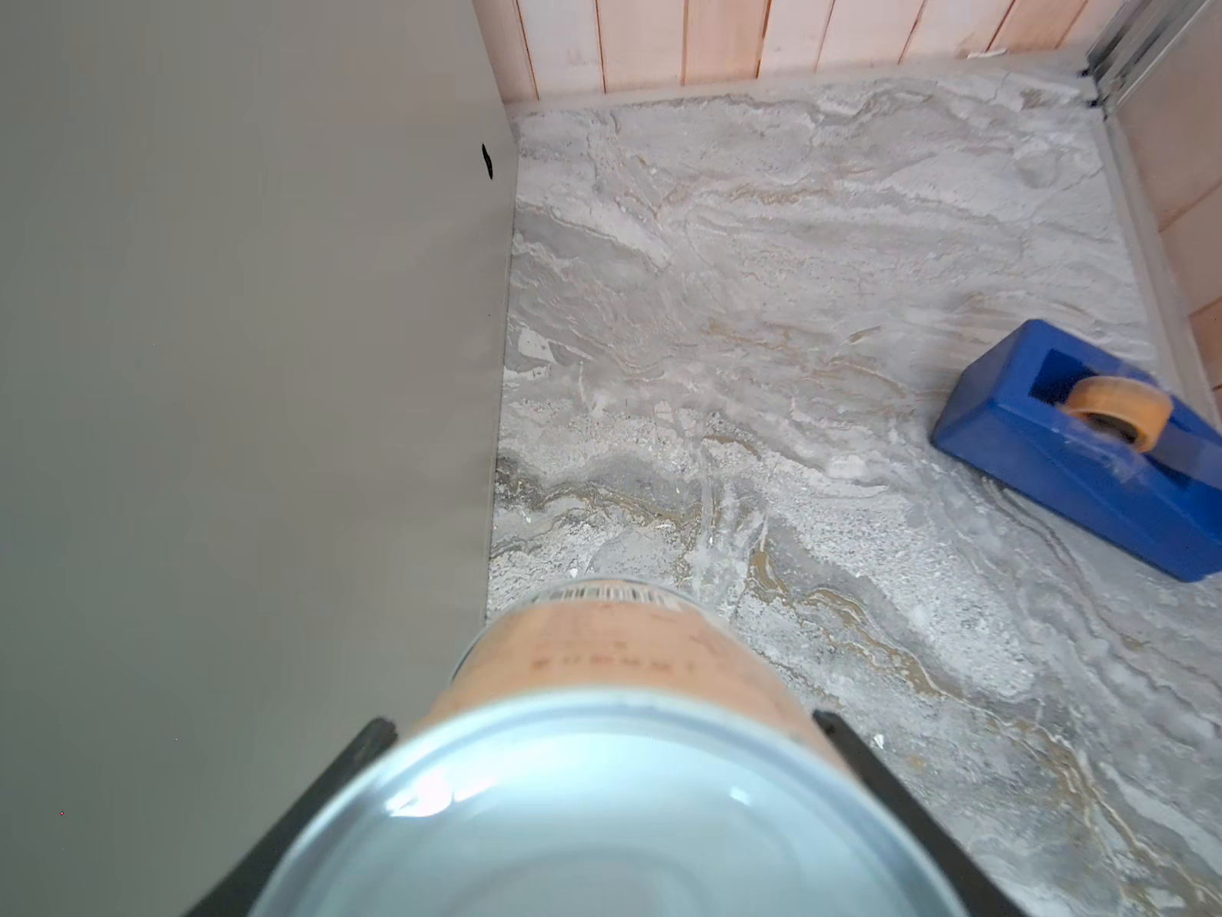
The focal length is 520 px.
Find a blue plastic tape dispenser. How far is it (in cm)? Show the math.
Location: (1136, 464)
Opposite edges: (1099, 537), (1171, 394)
Size in pixels = √((1171 - 1099)² + (537 - 394)²) = 160 px
Physical size ≈ 8.6 cm
Distance = focal length × physical size / size in pixels = 520 × 8.6 / 160 = 27.9 cm
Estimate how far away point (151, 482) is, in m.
0.117
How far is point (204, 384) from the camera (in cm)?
13.1
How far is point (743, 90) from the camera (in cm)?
44.0
